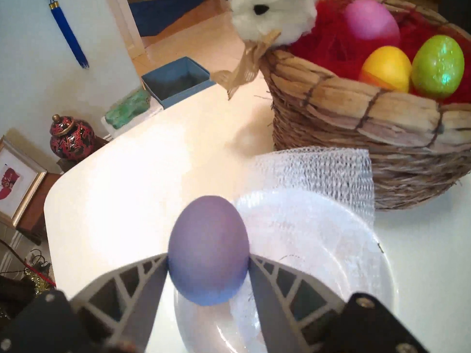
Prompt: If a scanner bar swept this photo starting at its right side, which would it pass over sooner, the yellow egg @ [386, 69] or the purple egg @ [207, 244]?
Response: the yellow egg

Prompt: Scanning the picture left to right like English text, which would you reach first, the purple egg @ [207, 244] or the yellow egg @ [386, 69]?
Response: the purple egg

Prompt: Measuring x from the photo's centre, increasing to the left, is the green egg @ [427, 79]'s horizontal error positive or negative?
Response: negative

